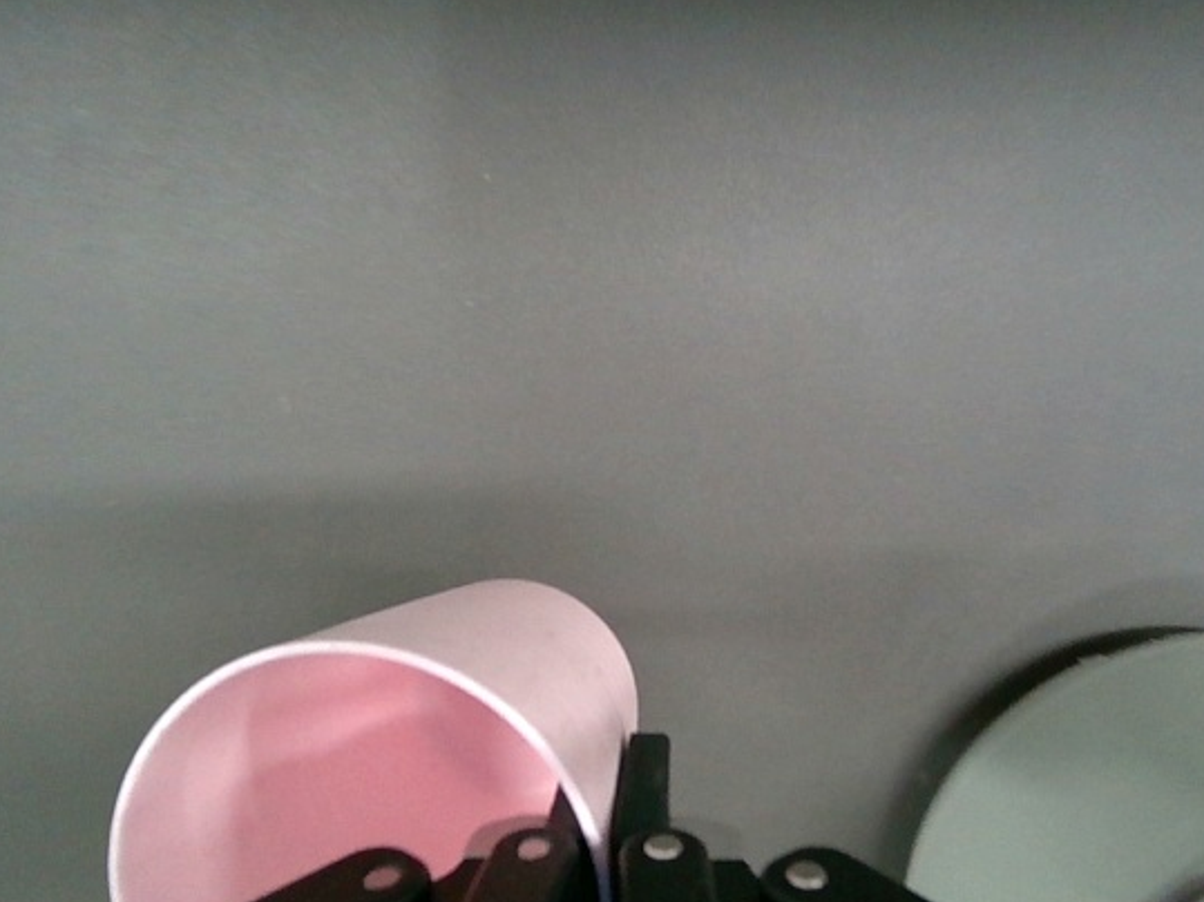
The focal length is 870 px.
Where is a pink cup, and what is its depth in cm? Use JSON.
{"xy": [425, 724], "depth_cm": 19.8}
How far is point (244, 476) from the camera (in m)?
0.340
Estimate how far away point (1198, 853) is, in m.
0.248
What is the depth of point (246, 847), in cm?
14.6
